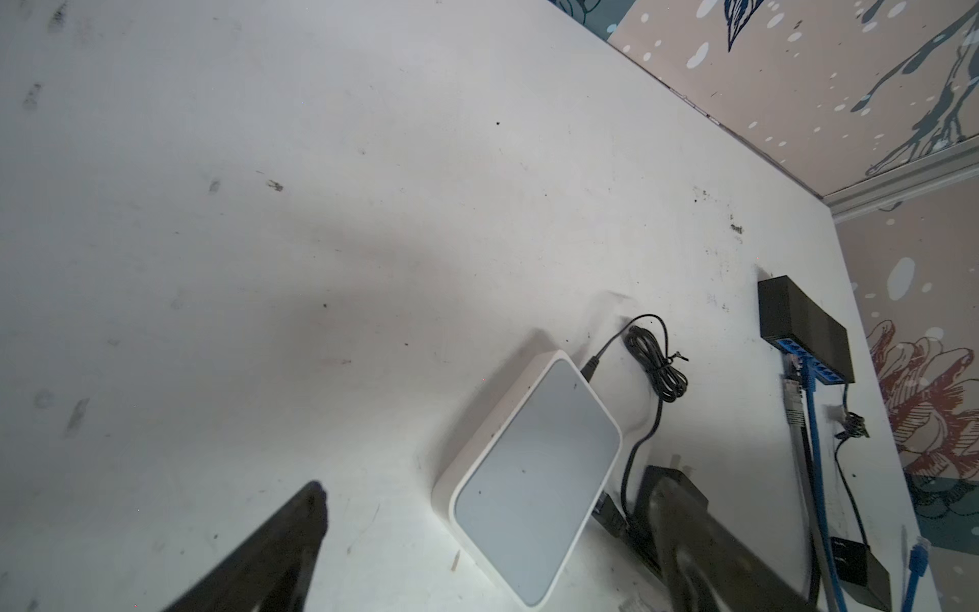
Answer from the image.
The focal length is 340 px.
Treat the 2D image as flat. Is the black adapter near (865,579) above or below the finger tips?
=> The black adapter near (865,579) appears below the finger tips in the 2D image.
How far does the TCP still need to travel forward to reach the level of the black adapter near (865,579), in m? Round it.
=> 0.10 metres ahead.
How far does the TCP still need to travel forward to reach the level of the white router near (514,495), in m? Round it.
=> 0.05 metres ahead.
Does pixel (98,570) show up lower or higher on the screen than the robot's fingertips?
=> Pixel (98,570) is lower in the picture.
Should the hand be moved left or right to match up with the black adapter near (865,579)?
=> Pretty sure it's right.
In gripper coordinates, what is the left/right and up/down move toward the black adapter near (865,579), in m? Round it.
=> It's 0.34 metres right and 0.26 metres down.
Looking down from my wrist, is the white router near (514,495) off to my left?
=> no
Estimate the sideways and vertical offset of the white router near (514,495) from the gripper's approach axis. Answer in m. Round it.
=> Go 0.01 metres right and 0.07 metres down.
